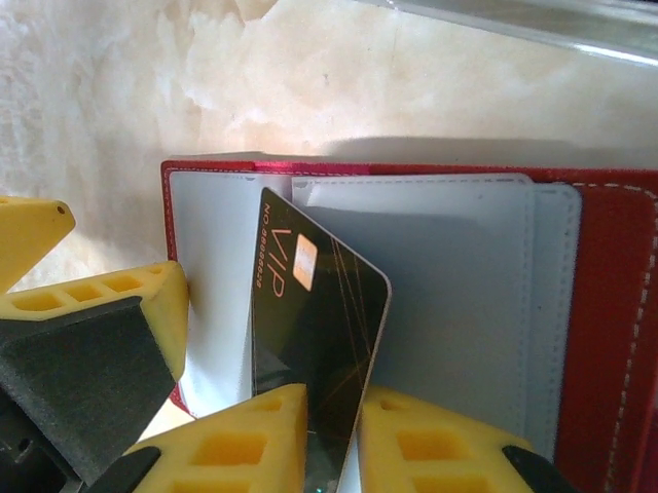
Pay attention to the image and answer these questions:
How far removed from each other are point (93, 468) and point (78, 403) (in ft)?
0.079

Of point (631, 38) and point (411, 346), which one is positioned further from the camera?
point (411, 346)

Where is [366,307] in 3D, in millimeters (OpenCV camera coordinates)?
(7, 11, 79)

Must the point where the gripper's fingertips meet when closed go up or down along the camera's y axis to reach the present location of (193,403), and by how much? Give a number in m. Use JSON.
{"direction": "down", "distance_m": 0.027}

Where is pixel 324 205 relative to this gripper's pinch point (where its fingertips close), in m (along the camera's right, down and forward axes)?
(-0.002, -0.047, 0.010)

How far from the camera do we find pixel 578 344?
0.074 m

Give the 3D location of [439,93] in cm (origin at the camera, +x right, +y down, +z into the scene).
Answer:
(2.4, -3.4, 8.6)

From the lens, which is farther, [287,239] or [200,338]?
[200,338]

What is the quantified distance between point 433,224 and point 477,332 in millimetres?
24

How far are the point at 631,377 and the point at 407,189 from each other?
0.054 metres

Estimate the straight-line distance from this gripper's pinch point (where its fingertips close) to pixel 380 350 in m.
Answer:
0.018

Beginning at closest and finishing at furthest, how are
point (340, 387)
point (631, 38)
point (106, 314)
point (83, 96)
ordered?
point (631, 38)
point (340, 387)
point (106, 314)
point (83, 96)

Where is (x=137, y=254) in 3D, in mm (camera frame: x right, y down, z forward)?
(-91, 2, 190)

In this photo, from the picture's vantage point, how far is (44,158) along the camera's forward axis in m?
0.256

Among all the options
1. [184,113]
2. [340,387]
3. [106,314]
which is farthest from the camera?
[184,113]

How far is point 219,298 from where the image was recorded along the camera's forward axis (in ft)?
0.463

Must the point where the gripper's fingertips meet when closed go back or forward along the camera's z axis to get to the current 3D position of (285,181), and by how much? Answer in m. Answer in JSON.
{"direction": "forward", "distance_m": 0.020}

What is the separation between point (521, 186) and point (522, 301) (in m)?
0.022

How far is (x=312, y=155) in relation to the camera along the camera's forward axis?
0.366 ft

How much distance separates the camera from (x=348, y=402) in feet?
0.277

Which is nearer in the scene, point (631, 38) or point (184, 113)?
point (631, 38)

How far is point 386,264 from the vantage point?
95 millimetres

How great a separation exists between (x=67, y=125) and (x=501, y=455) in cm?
25.6

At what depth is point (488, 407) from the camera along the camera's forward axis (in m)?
0.085

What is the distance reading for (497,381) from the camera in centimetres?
8.3

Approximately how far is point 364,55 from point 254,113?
0.138ft

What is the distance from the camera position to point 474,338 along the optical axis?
0.084 metres
